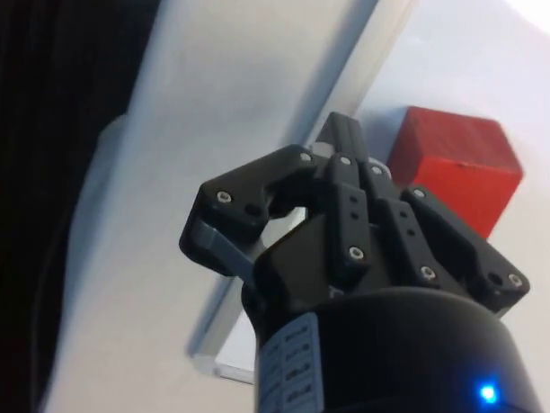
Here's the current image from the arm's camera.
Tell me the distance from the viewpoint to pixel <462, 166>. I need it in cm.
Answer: 25.9 centimetres
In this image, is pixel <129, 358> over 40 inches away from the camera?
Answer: no
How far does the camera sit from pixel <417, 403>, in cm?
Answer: 9.5 centimetres
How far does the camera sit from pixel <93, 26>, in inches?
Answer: 44.6 inches
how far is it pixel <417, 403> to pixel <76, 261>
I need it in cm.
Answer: 37.6 centimetres
